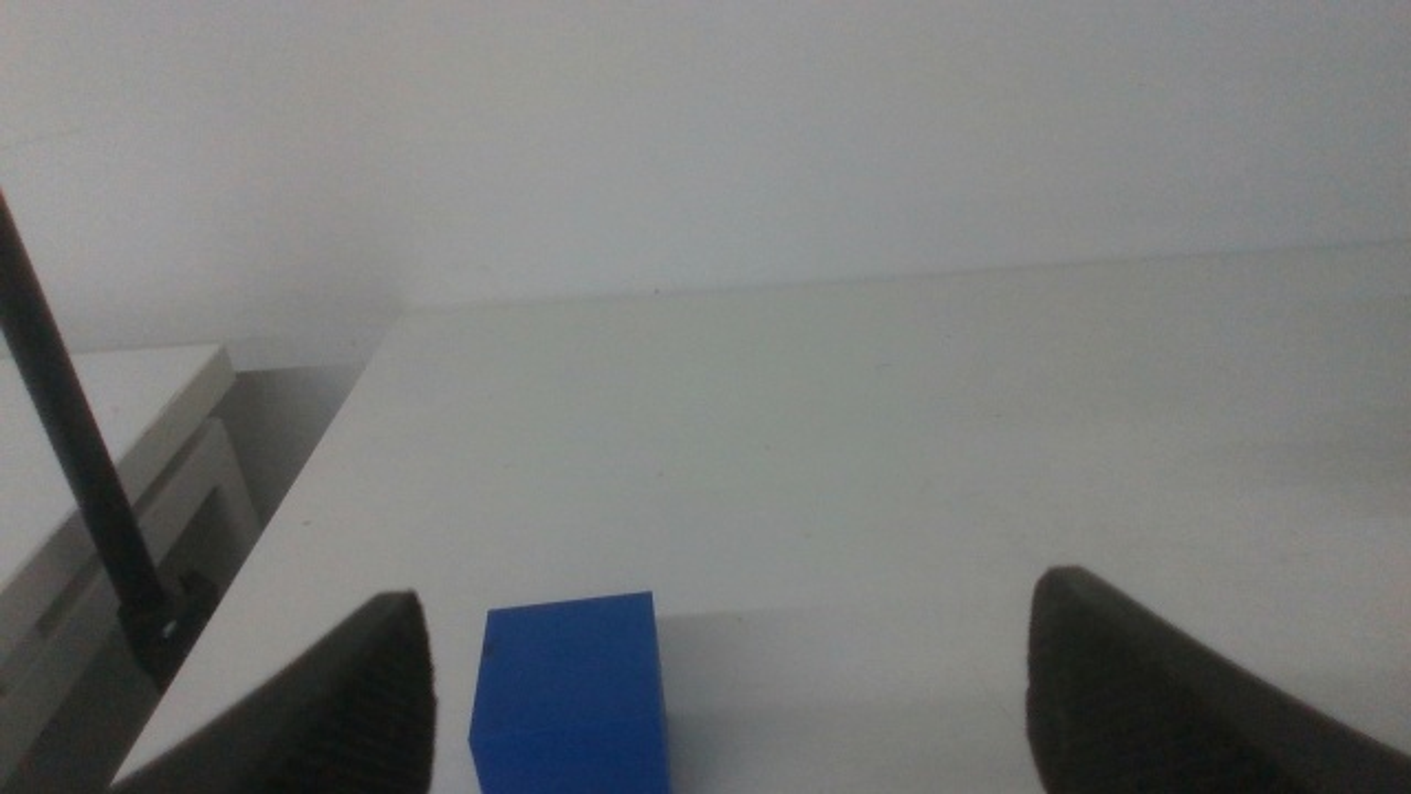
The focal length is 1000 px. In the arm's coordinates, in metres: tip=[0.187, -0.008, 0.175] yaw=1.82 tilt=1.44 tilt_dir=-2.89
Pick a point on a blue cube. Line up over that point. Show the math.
Blue cube: at (569, 695)
Spot straight below the gripper: below the picture
Offset right in the picture ≈ -0.047 m
Offset up in the picture ≈ 0.115 m
Picture right, in the arm's axes = (cos(yaw), sin(yaw)) = (cos(1.82), sin(1.82)) = (-0.247, 0.969)
Picture up, in the arm's axes = (-sin(yaw), cos(yaw)) = (-0.969, -0.247)
Move = offset right × picture right + offset up × picture up = -0.047 × (-0.247, 0.969) + 0.115 × (-0.969, -0.247) = (-0.100, -0.074) m
Target = tip + move = (0.187, -0.008) + (-0.100, -0.074) = (0.087, -0.082) m
Length of the move = √((-0.100)² + (-0.074)²) = 0.124 m
Lined up to begin with (within 0.02 m)? 0.124 ≥ 0.02, so no
